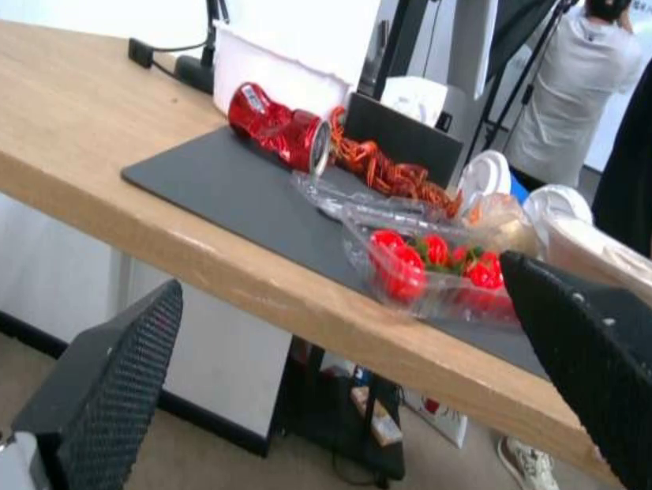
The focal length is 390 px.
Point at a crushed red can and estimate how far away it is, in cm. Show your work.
Position in the image: (294, 134)
Opposite edges: (230, 103), (329, 154)
Apparent size = √((329 - 230)² + (154 - 103)²) = 111 px
True size ≈ 12.8 cm
Depth = focal length × true size / apparent size = 390 × 12.8 / 111 = 45.0 cm
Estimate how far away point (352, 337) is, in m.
0.24
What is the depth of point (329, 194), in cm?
39.8
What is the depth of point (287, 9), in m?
0.80
